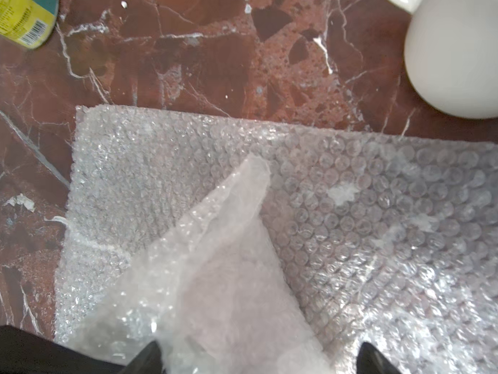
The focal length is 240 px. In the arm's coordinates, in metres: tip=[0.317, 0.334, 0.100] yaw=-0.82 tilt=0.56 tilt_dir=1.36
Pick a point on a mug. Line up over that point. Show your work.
Mug: at (493, 53)
Where the gripper would land: (299, 286)
Gap right in the picture ≈ 0.083 m
Gap up in the picture ≈ 0.107 m
Picture right, in the arm's axes = (cos(yaw), sin(yaw)) = (cos(-0.82), sin(-0.82)) = (0.682, -0.731)
Picture up, in the arm's axes = (-sin(yaw), cos(yaw)) = (0.731, 0.682)
Move = gap right * picture right + gap up * picture up = 0.083 * (0.682, -0.731) + 0.107 * (0.731, 0.682) = (0.135, 0.012) m
New position = tip + move = (0.317, 0.334) + (0.135, 0.012) = (0.452, 0.346) m
Distance to move = sqrt(0.135^2 + 0.012^2) = 0.136 m
Lined up already (within 0.02 m)? 0.136 >= 0.02, so no
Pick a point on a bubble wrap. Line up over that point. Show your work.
Bubble wrap: at (443, 246)
Where the gripper would land: (299, 286)
Gap right in the picture ≈ 0.088 m
Gap up in the picture ≈ 0.031 m
Picture right, in the arm's axes = (cos(yaw), sin(yaw)) = (cos(-0.82), sin(-0.82)) = (0.682, -0.731)
Picture up, in the arm's axes = (-sin(yaw), cos(yaw)) = (0.731, 0.682)
Move = gap right * picture right + gap up * picture up = 0.088 * (0.682, -0.731) + 0.031 * (0.731, 0.682) = (0.083, -0.043) m
New position = tip + move = (0.317, 0.334) + (0.083, -0.043) = (0.400, 0.291) m
Distance to move = sqrt(0.083^2 + (-0.043)^2) = 0.093 m
Lined up already (within 0.02 m)? 0.093 >= 0.02, so no
